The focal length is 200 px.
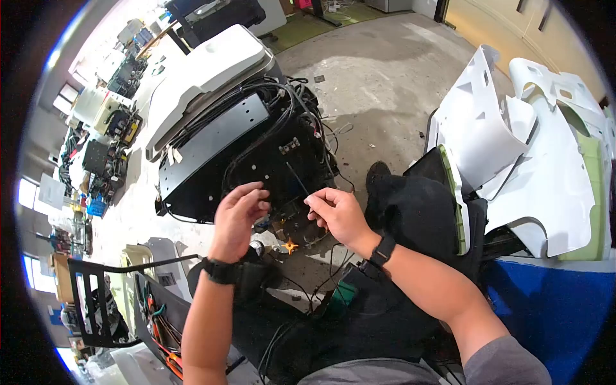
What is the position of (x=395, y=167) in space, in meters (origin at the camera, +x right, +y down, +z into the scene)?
(0.333, -0.158, 0.846)

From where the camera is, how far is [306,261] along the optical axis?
81.4 cm

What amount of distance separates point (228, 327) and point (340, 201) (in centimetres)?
28.6

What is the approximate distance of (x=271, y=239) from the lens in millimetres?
881

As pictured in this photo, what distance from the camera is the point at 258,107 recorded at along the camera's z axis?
29.7 centimetres

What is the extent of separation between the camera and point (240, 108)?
0.997 feet

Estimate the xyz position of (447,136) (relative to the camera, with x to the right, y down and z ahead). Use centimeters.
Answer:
(46.5, -24.5, 60.2)

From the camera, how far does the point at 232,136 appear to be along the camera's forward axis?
0.292 m

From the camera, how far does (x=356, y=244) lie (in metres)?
0.293

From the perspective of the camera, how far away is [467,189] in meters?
0.549

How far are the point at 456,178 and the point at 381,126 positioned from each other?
527mm

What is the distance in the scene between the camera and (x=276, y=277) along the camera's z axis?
0.798 m

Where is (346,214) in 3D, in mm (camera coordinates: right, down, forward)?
(37, 17, 296)

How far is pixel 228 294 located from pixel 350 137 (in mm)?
864

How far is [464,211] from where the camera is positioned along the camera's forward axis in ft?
1.560
